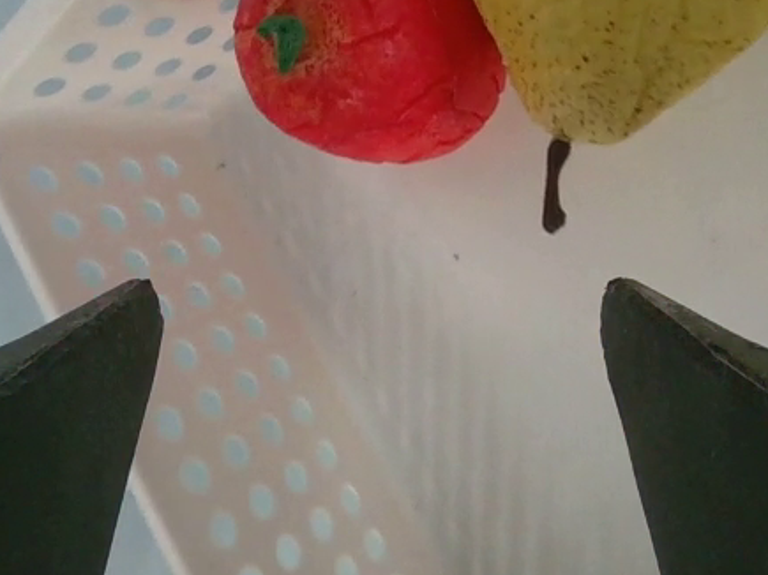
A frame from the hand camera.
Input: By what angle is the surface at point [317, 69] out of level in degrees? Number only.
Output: 13
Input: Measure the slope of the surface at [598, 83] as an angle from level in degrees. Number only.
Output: 39
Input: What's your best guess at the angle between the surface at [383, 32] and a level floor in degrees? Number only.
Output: 31
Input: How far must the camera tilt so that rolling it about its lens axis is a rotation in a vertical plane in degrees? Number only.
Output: 61
